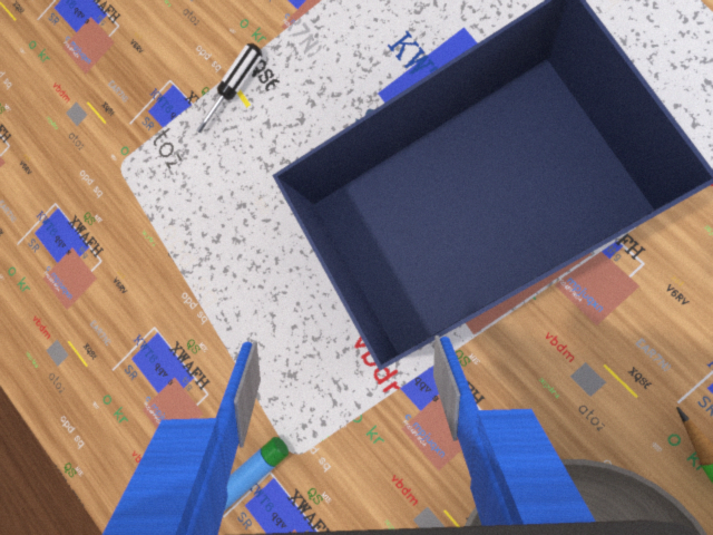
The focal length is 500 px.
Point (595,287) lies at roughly 34.6 centimetres from the camera.
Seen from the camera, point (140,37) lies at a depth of 44.3 centimetres.
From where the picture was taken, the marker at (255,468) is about 36.5 centimetres away.
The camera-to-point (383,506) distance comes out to 36.1 centimetres.
